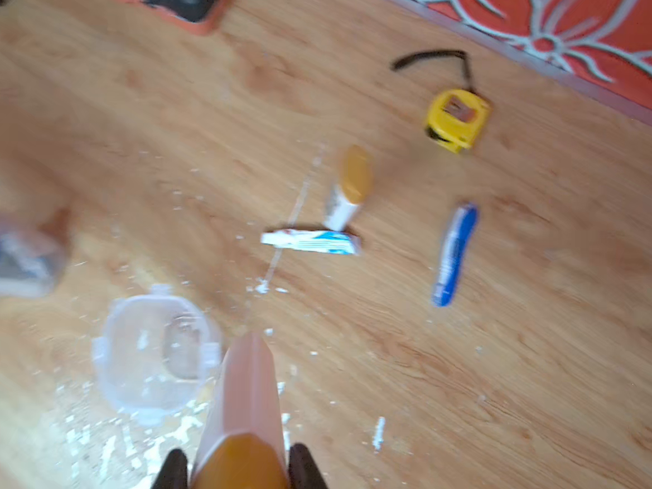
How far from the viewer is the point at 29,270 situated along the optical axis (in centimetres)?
32.2

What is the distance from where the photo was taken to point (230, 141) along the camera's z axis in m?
0.430

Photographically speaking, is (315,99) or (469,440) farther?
(315,99)

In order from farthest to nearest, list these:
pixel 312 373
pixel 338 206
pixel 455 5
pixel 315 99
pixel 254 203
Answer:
pixel 455 5 → pixel 315 99 → pixel 254 203 → pixel 312 373 → pixel 338 206

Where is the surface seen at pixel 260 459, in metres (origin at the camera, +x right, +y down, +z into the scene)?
(-0.014, 0.041, 0.075)

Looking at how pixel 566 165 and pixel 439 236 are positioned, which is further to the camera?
pixel 566 165

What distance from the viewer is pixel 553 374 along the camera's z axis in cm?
41.9

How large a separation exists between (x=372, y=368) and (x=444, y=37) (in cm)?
36.9

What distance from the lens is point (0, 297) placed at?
0.353m

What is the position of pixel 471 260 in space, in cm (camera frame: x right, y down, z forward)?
(14.3, 1.5, 43.5)

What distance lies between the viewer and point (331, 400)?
1.256ft

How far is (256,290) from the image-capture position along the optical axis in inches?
15.61

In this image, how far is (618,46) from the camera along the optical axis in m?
0.475

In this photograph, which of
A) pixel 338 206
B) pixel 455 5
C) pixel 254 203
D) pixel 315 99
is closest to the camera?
pixel 338 206

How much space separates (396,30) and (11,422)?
0.604 meters

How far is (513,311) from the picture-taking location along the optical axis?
1.405 ft

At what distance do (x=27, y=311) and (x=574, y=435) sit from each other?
0.566 m

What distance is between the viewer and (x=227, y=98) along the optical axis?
1.447 ft

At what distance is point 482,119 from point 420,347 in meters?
0.233

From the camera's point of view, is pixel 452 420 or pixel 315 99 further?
pixel 315 99

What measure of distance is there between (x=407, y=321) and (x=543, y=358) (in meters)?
0.129

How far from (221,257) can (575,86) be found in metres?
0.434

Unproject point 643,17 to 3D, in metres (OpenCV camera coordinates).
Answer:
(0.295, -0.204, 0.450)
